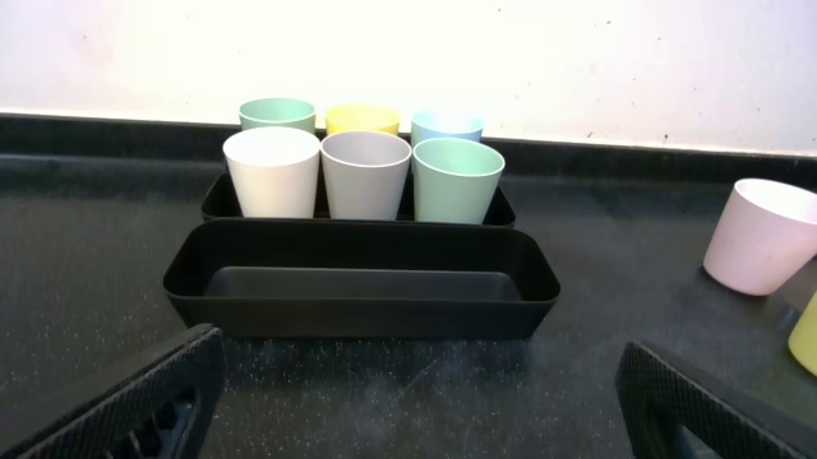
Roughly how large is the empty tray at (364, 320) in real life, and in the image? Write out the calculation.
Actual size ≈ 27.2 cm
Edge pixels: (165, 277), (555, 280)
Size in the image = √((555 - 165)² + (280 - 277)²) = 390 px
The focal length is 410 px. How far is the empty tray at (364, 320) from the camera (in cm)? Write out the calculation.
Distance = focal length × actual size / size in the image = 410 × 27.2 / 390 = 28.6 cm
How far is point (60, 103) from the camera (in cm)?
44.8
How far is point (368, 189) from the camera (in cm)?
33.6
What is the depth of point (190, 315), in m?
0.261
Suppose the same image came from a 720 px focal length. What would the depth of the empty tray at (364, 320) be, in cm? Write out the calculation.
Distance = focal length × actual size / size in the image = 720 × 27.2 / 390 = 50.2 cm
